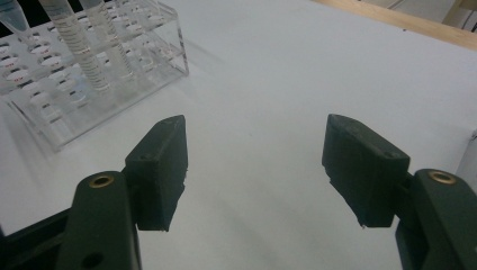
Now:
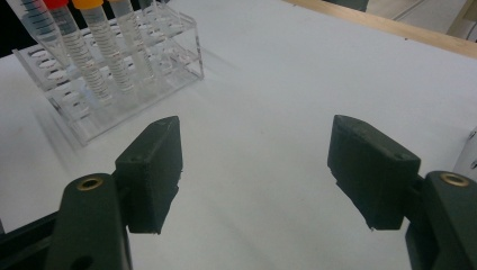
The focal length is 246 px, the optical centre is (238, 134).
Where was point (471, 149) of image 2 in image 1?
[475, 151]
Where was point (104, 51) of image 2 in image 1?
[72, 47]
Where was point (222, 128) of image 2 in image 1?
[208, 130]
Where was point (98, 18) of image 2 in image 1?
[61, 9]
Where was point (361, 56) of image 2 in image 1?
[357, 49]
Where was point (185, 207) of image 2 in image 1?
hidden
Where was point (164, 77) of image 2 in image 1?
[145, 74]
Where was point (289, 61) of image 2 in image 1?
[281, 54]
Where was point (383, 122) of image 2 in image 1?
[380, 121]
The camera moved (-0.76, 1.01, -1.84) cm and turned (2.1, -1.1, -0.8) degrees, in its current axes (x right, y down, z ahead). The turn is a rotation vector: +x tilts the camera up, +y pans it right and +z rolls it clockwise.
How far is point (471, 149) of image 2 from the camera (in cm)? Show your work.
In image 1: (475, 151)
Lens distortion: small
Without the rotation = (475, 151) rotated by (-2.1, 1.1, 0.8) degrees = (485, 164)
Disparity in y = 164 - 149 = 15 px
Pixels from centre = 164 - 134 = 30 px
Depth = (focal length * move down - pixels from centre * move ahead) / disparity = (246 * 1.01 - 30 * (-1.84)) / 15 = (248.46 - (-55.2)) / 15 = 303.66 / 15 = 20.2 cm
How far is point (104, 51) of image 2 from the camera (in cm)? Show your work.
In image 1: (72, 47)
Lens distortion: small
Without the rotation = (72, 47) rotated by (-2.1, 1.1, 0.8) degrees = (82, 56)
Disparity in x = 82 - 104 = -22 px
Pixels from centre = 82 - 238 = -156 px
Depth = (focal length * move right - pixels from centre * move ahead) / disparity = (246 * (-0.76) - (-156) * (-1.84)) / (-22) = (-186.96 - 287.04) / (-22) = -474 / (-22) = 21.5 cm
